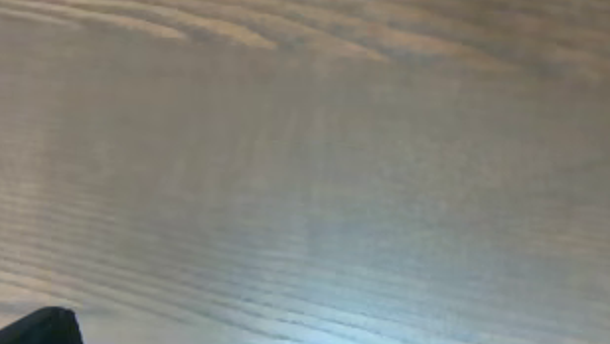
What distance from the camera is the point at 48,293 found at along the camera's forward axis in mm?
440

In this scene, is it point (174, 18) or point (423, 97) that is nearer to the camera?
point (423, 97)

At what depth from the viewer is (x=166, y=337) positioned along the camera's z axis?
0.422 metres

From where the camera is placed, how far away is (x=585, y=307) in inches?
14.60

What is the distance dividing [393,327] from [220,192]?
13.7cm

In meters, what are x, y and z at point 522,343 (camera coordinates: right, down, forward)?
(0.129, 0.101, 0.377)

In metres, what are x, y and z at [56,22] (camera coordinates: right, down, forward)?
(-0.170, -0.103, 0.452)

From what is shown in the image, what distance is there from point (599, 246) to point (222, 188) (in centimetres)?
23.5

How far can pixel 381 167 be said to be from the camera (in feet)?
1.314

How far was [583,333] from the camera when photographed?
370 millimetres

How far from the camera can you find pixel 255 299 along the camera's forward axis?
0.412 m

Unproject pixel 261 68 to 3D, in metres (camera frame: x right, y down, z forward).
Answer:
(-0.027, -0.068, 0.421)

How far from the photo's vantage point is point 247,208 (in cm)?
41.6

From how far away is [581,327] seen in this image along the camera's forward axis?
0.371m

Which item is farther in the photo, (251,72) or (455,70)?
(251,72)

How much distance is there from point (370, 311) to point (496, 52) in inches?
7.02

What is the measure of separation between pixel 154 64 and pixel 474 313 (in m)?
0.260

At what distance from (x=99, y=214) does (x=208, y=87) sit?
0.108 m

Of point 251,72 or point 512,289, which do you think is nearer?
point 512,289

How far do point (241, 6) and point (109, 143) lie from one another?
125 mm

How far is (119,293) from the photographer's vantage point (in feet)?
1.410
